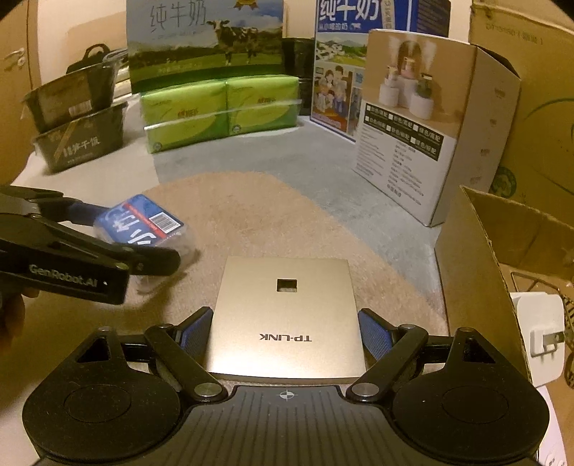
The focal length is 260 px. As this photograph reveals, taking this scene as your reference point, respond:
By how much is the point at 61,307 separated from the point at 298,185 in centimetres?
25.4

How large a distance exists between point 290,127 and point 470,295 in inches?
16.11

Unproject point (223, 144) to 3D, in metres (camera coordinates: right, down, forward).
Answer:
(-0.093, -0.154, 0.374)

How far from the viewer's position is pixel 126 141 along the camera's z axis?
0.418 meters

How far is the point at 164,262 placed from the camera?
0.507 ft

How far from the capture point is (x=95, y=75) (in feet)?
0.939

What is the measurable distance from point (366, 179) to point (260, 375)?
0.256m

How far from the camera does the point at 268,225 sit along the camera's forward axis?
22.9 centimetres

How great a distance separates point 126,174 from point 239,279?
0.269 m

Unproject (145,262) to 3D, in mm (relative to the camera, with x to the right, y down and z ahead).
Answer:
(-82, 8, 142)

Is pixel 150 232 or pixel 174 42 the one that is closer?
pixel 150 232

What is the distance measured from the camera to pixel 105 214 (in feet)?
0.605

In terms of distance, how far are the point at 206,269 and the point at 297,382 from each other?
0.109 metres

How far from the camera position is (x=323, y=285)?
150 millimetres

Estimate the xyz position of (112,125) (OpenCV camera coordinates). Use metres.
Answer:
(-0.303, -0.214, 0.363)

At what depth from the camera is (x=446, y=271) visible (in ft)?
0.566

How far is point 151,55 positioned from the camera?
0.303 m

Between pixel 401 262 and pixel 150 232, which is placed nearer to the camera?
pixel 150 232

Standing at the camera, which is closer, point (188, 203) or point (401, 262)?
point (401, 262)

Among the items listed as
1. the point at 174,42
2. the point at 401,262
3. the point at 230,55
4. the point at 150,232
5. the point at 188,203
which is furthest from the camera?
the point at 230,55

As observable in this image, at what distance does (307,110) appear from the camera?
0.503 m

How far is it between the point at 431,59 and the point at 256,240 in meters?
0.219

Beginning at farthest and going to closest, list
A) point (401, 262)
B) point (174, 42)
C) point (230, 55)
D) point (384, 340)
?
point (230, 55)
point (174, 42)
point (401, 262)
point (384, 340)
